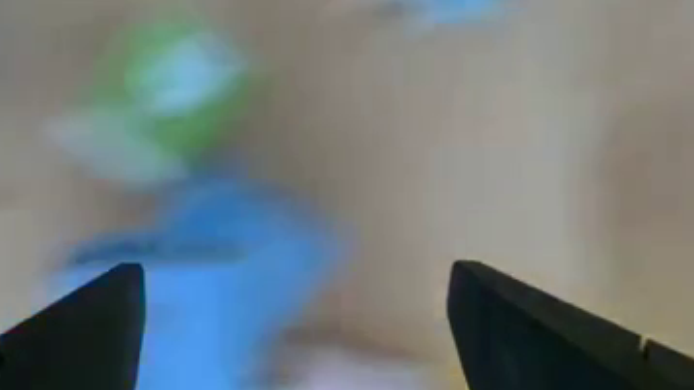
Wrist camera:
In the actual world, pixel column 644, row 282 is how far from pixel column 196, row 257 (millimetres)? Just the number.
=> 141
i need the depth for pixel column 4, row 59
In millimetres, please. Just the number.
=> 169
Work out how far pixel column 92, row 361 is from the camera's viewpoint. In millimetres, please. Just the number.
=> 76
What's the distance from my viewpoint to pixel column 196, row 257 (millimetres)? Just the number.
=> 185
Give the 3D distance separating pixel column 92, row 361 and pixel column 400, row 2. In millimetres, please. Just the number.
=> 136
From where the camera stands, is pixel column 644, row 282 or pixel column 400, row 2 closer?
=> pixel column 400, row 2
